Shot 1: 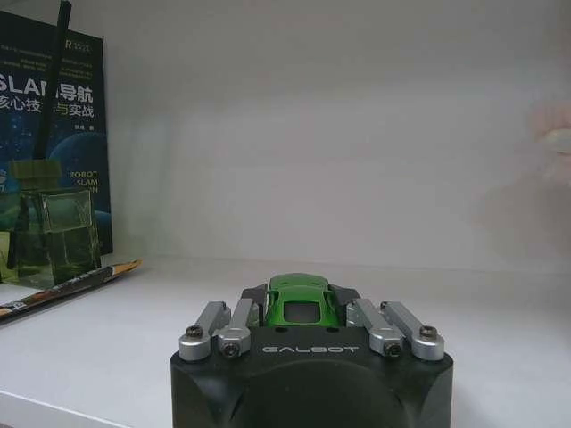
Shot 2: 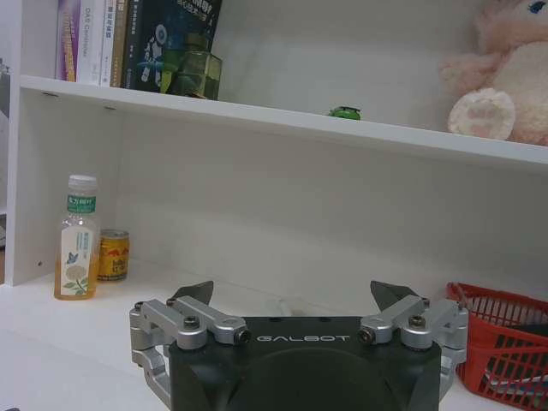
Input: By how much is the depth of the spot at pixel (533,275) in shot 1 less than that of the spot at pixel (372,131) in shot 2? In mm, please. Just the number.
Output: 117
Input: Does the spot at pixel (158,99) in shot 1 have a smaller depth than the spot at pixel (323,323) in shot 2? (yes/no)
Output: no
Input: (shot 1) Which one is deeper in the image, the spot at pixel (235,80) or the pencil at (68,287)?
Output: spot at pixel (235,80)
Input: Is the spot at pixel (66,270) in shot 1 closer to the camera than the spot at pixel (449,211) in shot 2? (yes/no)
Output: yes
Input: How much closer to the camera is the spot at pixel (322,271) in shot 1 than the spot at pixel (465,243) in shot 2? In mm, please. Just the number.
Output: 281
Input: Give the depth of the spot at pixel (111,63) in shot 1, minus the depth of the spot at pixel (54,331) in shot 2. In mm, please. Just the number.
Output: -62
